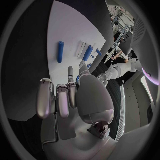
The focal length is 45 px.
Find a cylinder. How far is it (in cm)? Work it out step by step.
Position in the image: (60, 51)
Endpoints: (59, 62), (61, 41)
Size in the image = √((61 - 59)² + (62 - 41)²) = 21 px
True size ≈ 5.0 cm
Distance from the camera = focal length × true size / size in the image = 45 × 5.0 / 21 = 10.7 cm
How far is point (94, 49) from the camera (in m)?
0.24
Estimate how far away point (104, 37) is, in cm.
22.4
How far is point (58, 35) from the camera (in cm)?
7.9
